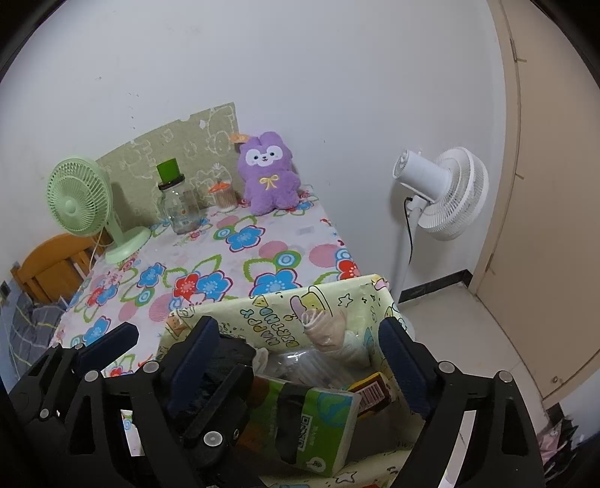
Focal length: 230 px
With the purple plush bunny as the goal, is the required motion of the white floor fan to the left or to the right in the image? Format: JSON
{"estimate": "left"}
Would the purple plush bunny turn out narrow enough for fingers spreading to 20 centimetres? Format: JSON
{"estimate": true}
